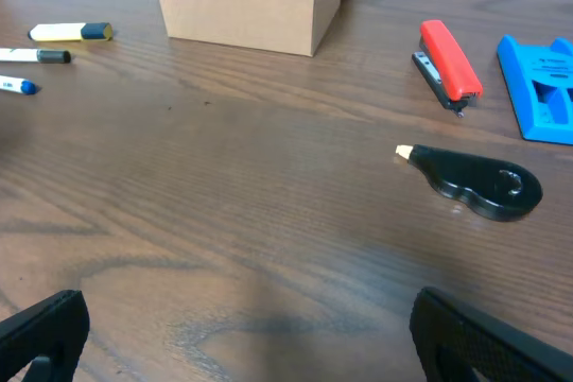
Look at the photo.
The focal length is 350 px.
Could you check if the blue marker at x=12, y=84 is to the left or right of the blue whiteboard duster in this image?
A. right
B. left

B. left

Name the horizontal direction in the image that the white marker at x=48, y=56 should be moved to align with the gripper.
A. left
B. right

B. right

